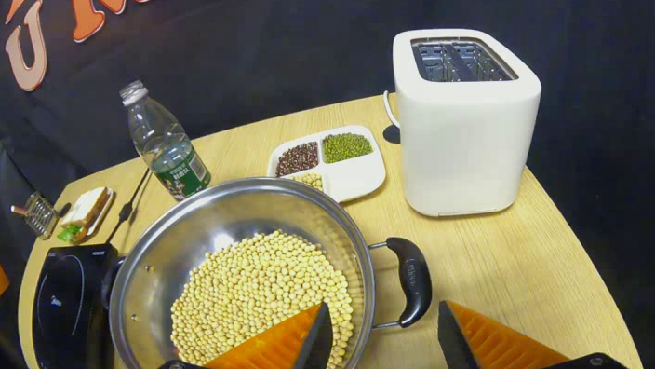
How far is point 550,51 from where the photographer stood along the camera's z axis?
0.52m

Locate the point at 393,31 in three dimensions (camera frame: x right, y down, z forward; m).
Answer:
(0.122, -0.359, 0.529)

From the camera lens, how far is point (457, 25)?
50.7 cm

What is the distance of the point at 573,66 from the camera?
0.51m

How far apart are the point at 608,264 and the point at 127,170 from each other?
1.33 metres

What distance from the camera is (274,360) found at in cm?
9.3

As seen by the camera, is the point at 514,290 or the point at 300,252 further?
the point at 300,252

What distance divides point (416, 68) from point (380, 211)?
0.589 ft

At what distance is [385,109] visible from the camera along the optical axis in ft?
1.71

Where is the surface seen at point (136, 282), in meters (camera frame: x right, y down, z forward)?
(-0.222, 0.123, 0.270)

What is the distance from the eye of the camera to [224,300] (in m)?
0.28

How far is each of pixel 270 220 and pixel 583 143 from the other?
788 mm

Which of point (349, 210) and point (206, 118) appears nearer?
point (349, 210)

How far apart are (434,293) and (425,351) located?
61 mm

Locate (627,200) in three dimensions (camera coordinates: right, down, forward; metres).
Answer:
(0.731, 0.053, 0.454)

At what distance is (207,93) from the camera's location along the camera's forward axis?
0.62 metres

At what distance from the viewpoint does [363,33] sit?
533 millimetres

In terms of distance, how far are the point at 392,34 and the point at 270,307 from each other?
58.5 centimetres

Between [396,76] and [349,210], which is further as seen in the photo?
[349,210]

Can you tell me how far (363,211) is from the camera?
1.110 ft

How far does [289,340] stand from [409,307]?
10.3cm

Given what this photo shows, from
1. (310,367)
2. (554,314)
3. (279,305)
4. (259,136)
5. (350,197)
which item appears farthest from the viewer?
(259,136)

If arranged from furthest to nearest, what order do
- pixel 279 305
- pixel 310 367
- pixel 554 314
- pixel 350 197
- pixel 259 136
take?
pixel 259 136
pixel 350 197
pixel 279 305
pixel 554 314
pixel 310 367
